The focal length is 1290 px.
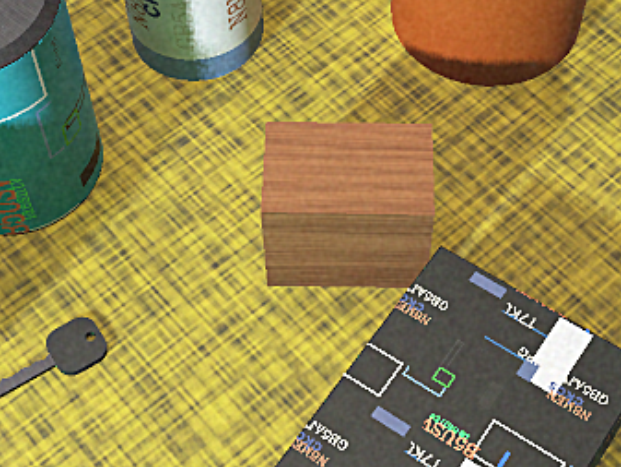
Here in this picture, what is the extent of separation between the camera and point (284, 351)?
1.661 ft

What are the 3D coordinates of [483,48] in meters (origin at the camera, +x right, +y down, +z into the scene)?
(0.074, -0.079, 0.552)

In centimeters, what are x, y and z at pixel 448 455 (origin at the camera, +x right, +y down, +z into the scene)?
(4.7, 7.5, 44.2)

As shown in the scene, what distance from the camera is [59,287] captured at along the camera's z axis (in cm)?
52.3

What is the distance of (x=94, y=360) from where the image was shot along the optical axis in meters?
0.50

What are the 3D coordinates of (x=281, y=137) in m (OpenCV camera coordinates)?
(-0.011, -0.037, 0.493)

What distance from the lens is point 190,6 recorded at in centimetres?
53.5

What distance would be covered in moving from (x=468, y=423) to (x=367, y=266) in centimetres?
8.5

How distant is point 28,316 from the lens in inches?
20.33

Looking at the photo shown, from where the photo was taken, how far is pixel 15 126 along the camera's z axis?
47.5 cm

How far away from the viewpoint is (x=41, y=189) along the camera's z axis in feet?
1.68

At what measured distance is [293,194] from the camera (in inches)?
18.86

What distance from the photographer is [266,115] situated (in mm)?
567
